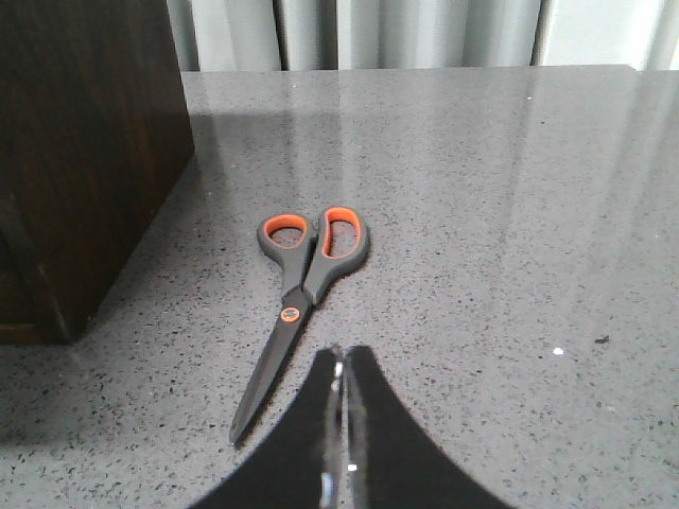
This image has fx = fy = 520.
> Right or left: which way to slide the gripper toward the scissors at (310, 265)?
left
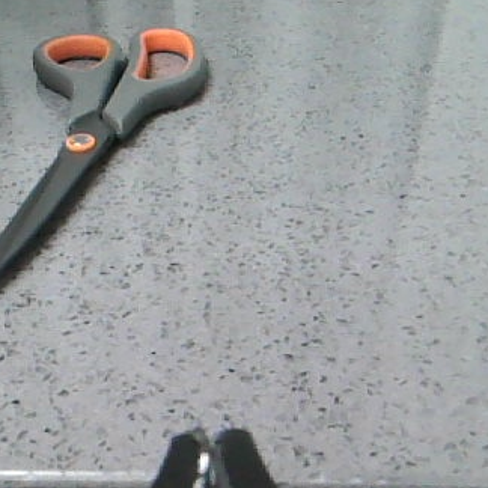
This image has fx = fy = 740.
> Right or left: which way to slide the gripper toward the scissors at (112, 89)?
left
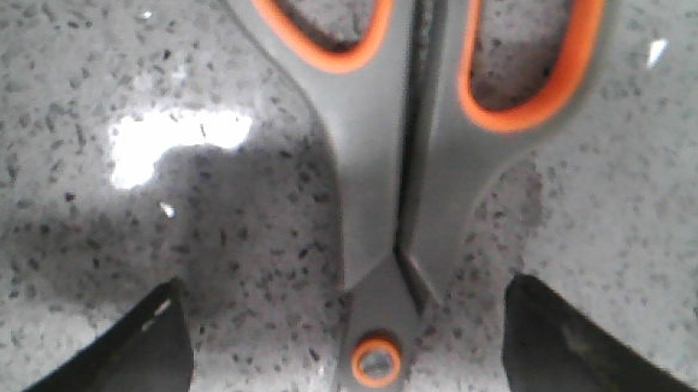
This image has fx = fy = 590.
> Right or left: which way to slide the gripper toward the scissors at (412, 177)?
right
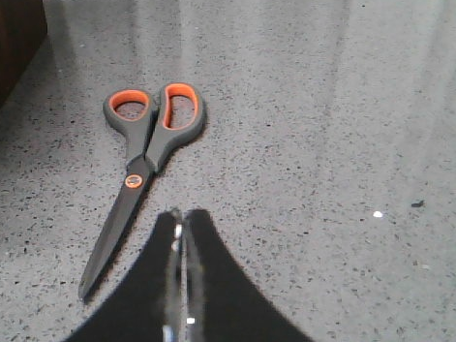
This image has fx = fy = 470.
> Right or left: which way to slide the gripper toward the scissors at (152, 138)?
left
